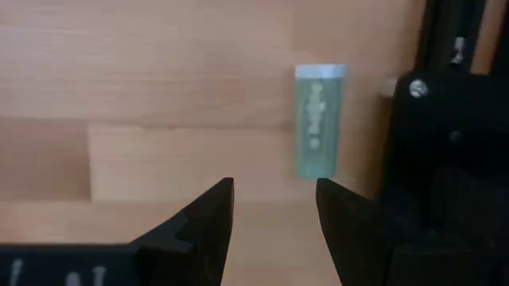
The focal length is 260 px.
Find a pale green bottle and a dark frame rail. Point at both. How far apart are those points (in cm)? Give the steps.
Pale green bottle: at (320, 119), depth ≈ 14.5 cm
Dark frame rail: at (444, 135), depth ≈ 14.2 cm
Gap across the image ≈ 6.9 cm
Depth gap = 14.5 - 14.2 = 0.3 cm
Straight-line distance = √(gap across the image² + depth gap²) = √(6.9² + 0.3²) = 6.9 cm
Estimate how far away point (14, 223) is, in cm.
14.6
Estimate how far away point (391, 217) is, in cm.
7.0
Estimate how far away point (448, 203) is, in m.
0.131
